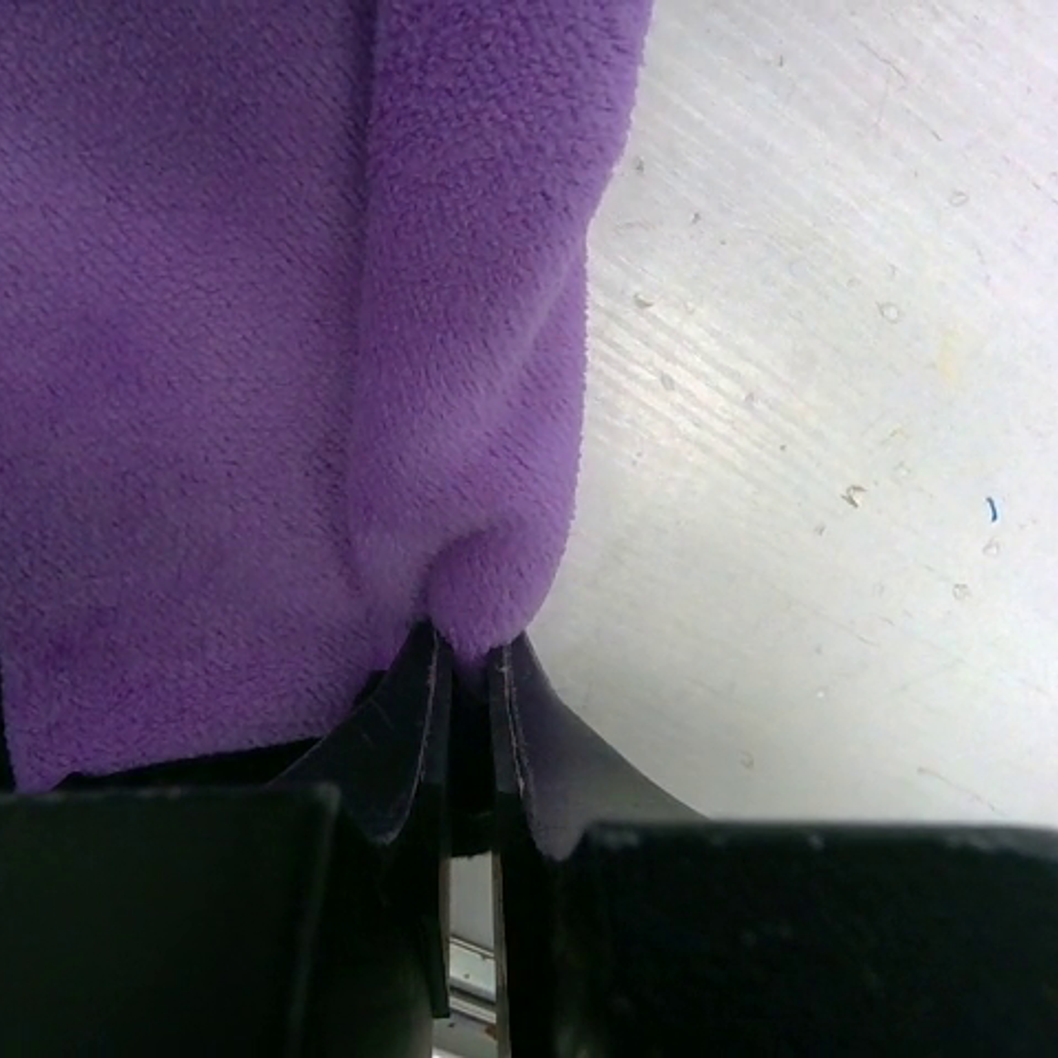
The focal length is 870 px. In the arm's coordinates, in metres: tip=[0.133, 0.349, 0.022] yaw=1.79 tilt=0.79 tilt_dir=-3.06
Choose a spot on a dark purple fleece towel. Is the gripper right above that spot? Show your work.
Dark purple fleece towel: pixel (250, 247)
Where the gripper would land: (463, 632)
Gap right in the picture ≈ -0.034 m
Gap up in the picture ≈ 0.064 m
Picture right, in the arm's axes = (cos(yaw), sin(yaw)) = (cos(1.79), sin(1.79)) = (-0.217, 0.976)
Picture up, in the arm's axes = (-sin(yaw), cos(yaw)) = (-0.976, -0.217)
Move = gap right · picture right + gap up · picture up = -0.034 · (-0.217, 0.976) + 0.064 · (-0.976, -0.217) = (-0.055, -0.047) m
Goal = tip + move = (0.133, 0.349) + (-0.055, -0.047) = (0.078, 0.302) m
Length of the move = √((-0.055)² + (-0.047)²) = 0.072 m
Lined up (within 0.02 m)? 0.072 ≥ 0.02, so no
